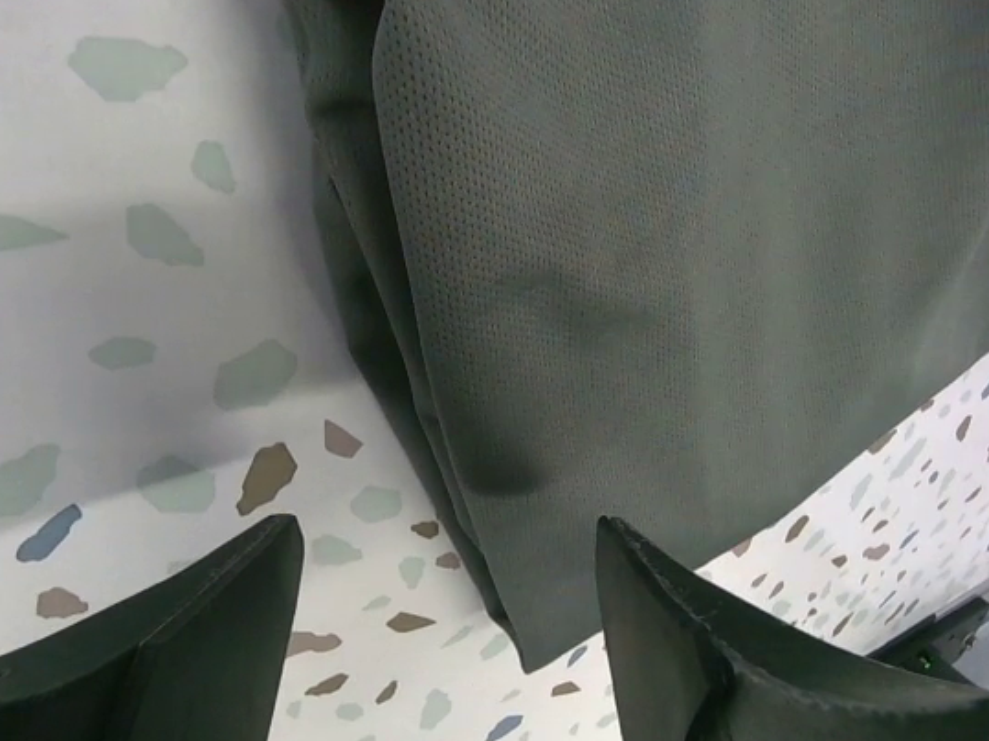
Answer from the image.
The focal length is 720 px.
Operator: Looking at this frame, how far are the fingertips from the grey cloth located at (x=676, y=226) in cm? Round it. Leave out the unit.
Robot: 9
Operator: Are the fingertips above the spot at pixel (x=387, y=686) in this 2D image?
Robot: yes
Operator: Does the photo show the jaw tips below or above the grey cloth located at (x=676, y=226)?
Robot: below
